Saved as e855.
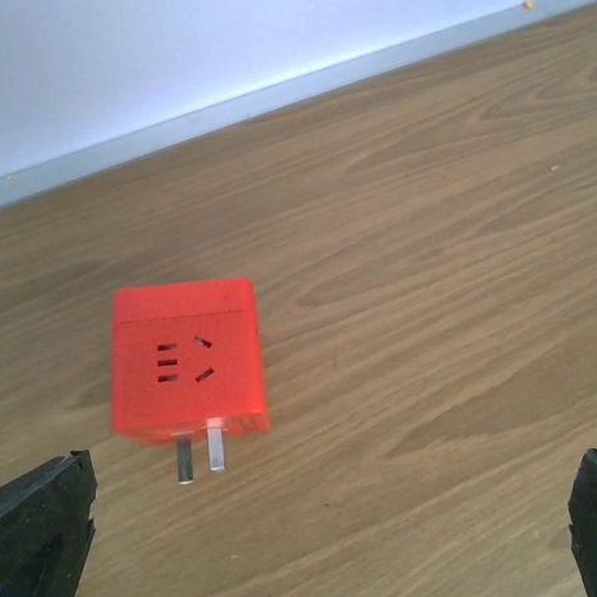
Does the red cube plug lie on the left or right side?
Left
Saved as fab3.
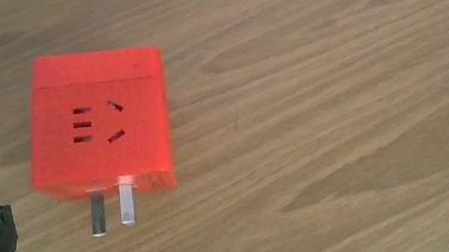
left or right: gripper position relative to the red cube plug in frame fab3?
Right
